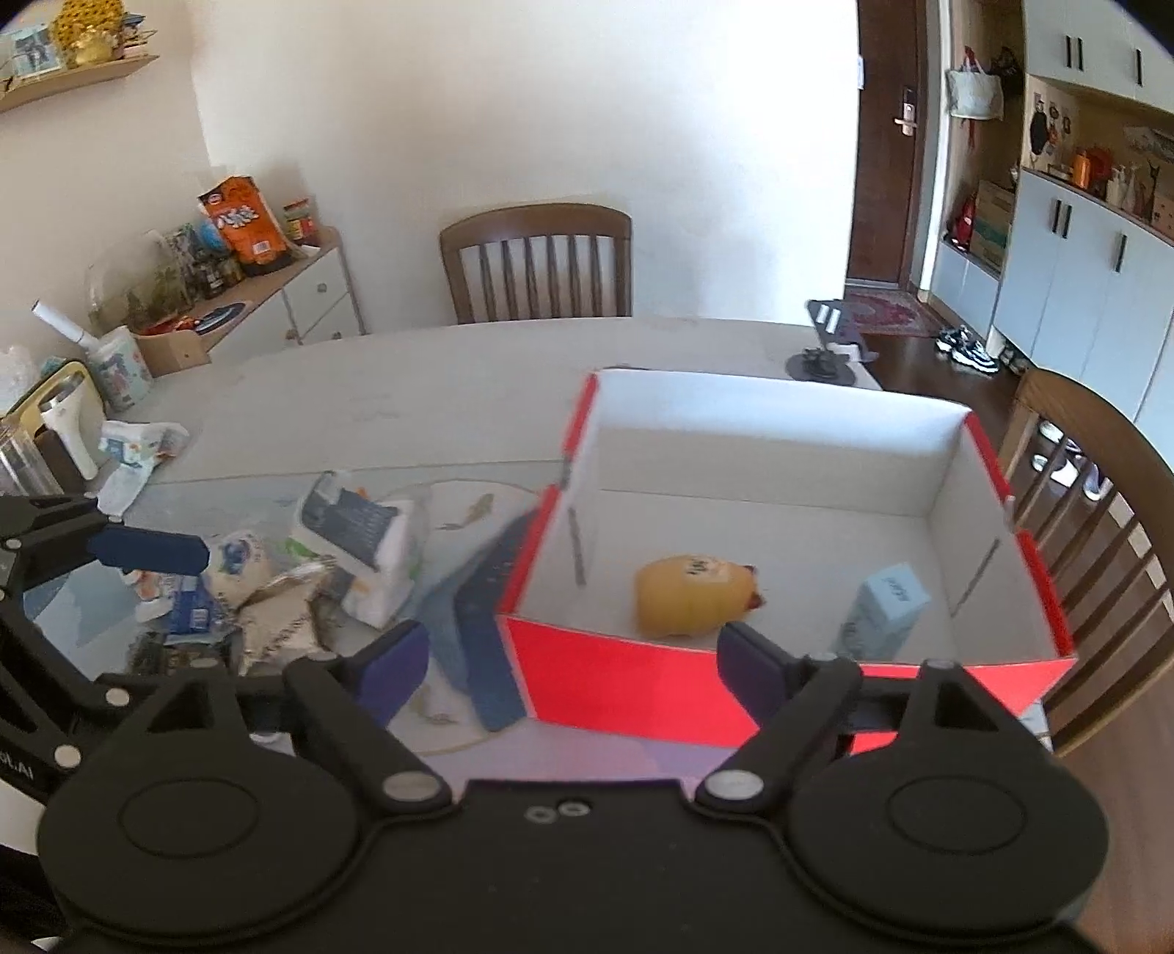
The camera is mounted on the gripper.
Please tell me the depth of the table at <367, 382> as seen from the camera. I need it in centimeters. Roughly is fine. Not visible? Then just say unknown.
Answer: Approximately 62cm.
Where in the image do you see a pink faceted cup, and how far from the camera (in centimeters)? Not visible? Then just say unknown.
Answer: unknown
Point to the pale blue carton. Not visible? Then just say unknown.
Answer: <885, 610>
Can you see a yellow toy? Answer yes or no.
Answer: Yes.
